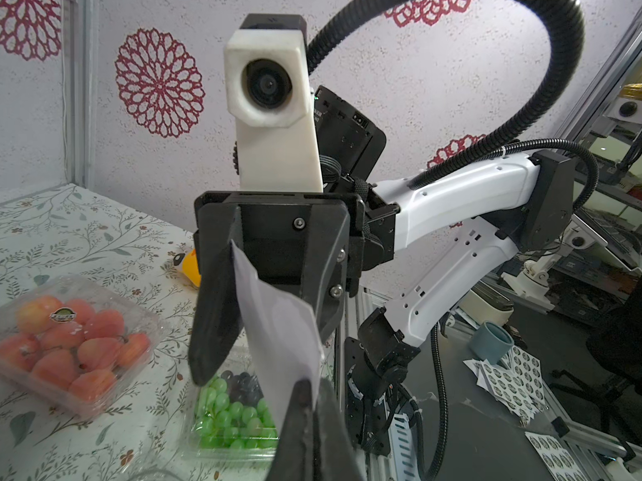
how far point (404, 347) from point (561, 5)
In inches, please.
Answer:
15.4 in
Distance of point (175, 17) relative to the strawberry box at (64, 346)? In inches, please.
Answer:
23.1 in
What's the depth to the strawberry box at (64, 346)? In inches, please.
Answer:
12.6 in
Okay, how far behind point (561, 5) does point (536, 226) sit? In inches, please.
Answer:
9.6 in
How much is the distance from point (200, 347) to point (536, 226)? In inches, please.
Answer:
14.9 in
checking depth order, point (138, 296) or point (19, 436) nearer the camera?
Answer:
point (19, 436)
